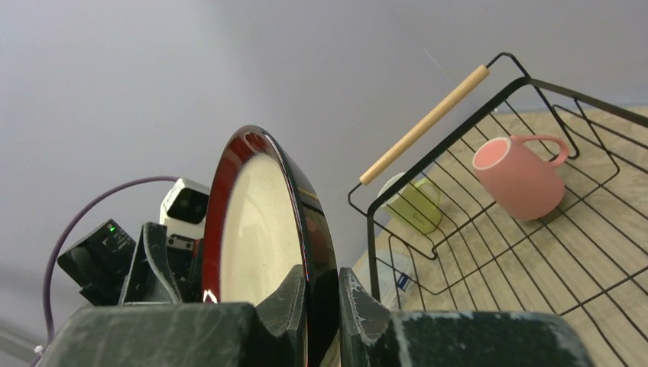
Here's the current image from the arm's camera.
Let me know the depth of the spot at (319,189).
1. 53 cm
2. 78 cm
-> 2. 78 cm
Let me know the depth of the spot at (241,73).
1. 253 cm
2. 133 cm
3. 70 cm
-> 3. 70 cm
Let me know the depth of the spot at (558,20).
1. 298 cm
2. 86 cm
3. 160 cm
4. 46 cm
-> 4. 46 cm
